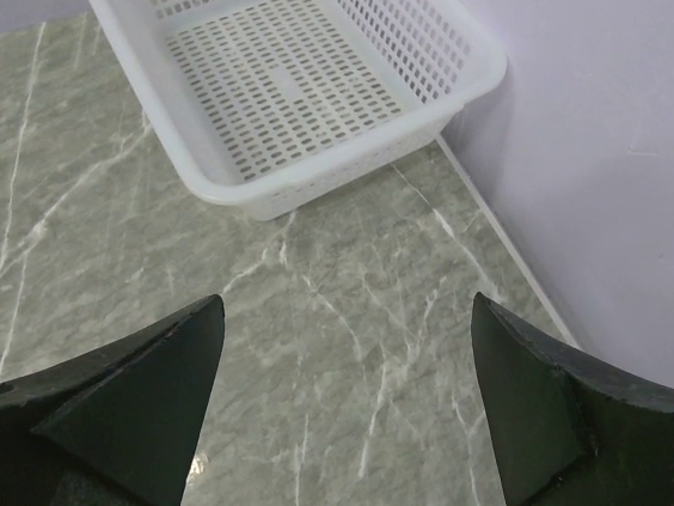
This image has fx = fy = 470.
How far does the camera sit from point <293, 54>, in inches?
About 19.6 inches
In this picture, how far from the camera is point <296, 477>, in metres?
About 0.330 metres
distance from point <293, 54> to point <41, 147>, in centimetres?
About 26.4 centimetres
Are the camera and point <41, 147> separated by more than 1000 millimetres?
No
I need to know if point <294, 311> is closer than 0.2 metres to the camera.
No
